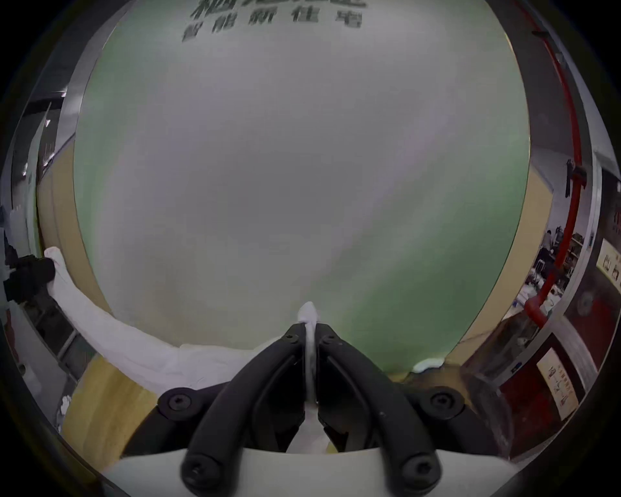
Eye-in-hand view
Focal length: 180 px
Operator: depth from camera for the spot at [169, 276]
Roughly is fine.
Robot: 28 centimetres
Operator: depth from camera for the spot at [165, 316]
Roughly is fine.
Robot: 33 centimetres
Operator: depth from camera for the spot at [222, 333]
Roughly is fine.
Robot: 34 centimetres
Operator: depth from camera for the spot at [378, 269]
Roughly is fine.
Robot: 28 centimetres
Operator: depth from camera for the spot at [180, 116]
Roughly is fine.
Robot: 18 centimetres
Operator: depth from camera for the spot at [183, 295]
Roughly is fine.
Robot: 30 centimetres
